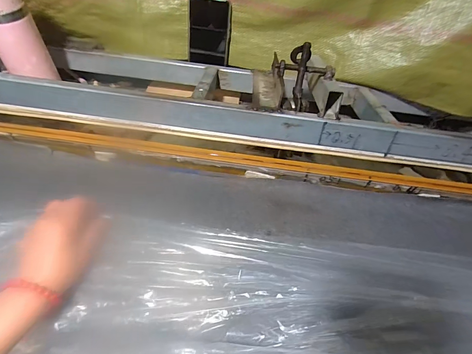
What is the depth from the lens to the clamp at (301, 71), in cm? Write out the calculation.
Edges: (309, 42), (295, 111)
Real span across the view ≈ 10.1 cm
Span in pixels = √((309 − 295)² + (111 − 42)²) = 70 px
Focal length ≈ 290 px
Depth = focal length × real span / span in pixels = 290 × 10.1 / 70 = 41.8 cm
